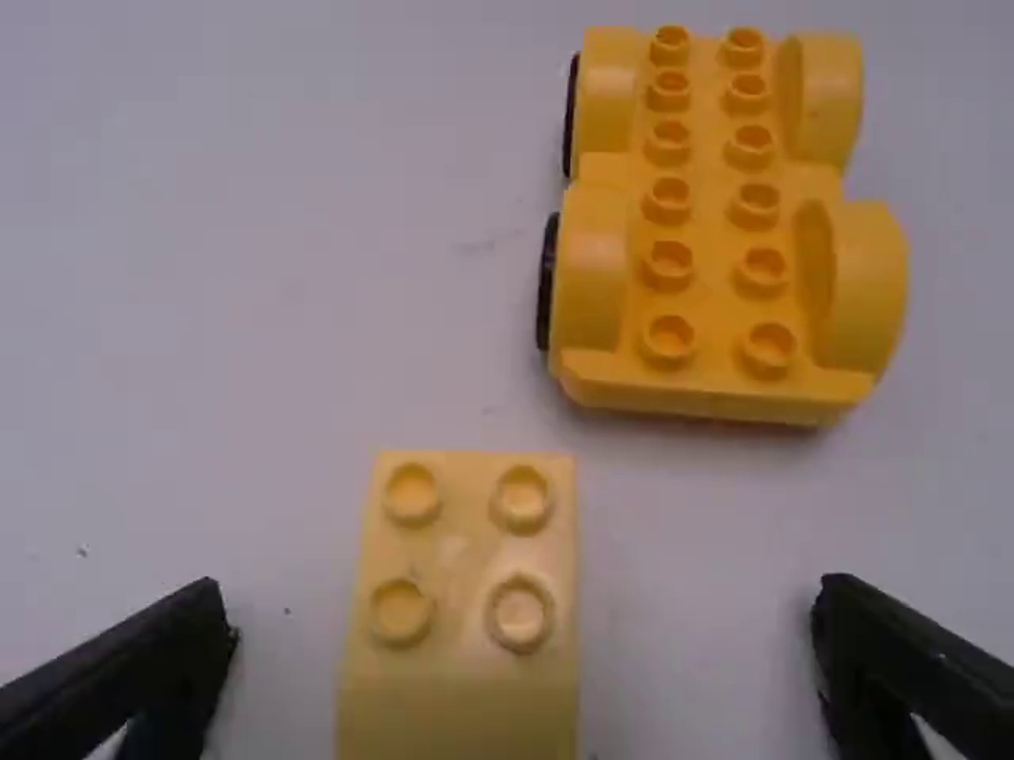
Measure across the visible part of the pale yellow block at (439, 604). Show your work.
Real size ~ 2.8 cm
Edges: (354, 604), (577, 604)
Apparent size = 577 - 354 = 223 px
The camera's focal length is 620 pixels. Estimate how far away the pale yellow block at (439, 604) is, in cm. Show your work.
Depth = focal length * real size / apparent size = 620 * 2.8 / 223 = 7.8 cm
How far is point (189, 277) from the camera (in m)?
0.143
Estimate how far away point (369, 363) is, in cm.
13.0
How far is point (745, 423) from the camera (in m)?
0.120
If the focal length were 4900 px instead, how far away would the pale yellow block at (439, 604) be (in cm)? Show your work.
Depth = focal length * real size / apparent size = 4900 * 2.8 / 223 = 61.5 cm
